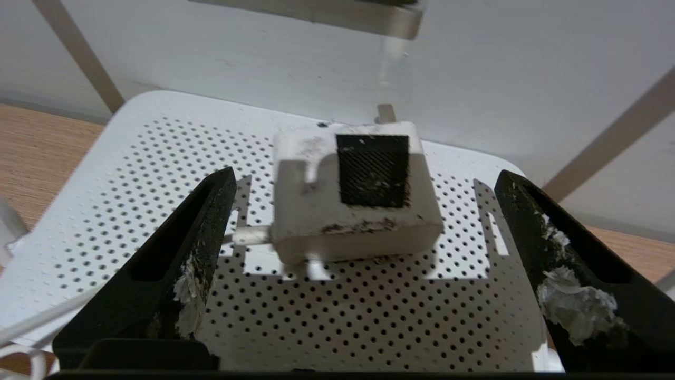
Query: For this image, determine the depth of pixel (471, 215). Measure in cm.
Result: About 15.5 centimeters.
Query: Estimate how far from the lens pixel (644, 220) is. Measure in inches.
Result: About 7.3 inches.
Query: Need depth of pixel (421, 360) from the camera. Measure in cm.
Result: About 12.4 centimeters.
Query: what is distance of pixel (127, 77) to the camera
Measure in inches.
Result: About 7.0 inches.
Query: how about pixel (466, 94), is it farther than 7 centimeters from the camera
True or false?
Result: True.
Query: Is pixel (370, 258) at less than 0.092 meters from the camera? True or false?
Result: False.
